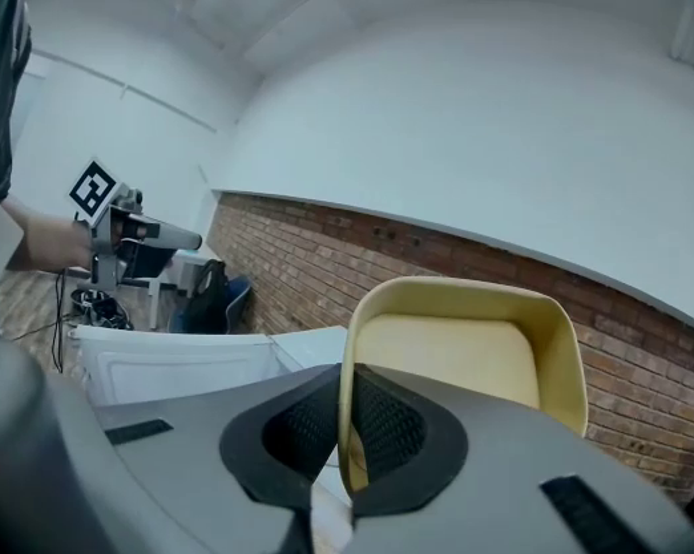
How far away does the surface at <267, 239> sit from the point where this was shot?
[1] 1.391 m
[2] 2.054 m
1

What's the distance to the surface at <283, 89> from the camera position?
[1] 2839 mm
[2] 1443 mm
2

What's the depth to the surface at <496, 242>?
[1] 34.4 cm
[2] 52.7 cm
2

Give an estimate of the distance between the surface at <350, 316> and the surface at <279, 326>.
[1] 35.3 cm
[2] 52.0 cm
2

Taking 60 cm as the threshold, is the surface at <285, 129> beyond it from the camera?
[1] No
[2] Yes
2

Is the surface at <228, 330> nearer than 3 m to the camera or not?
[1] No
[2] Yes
2

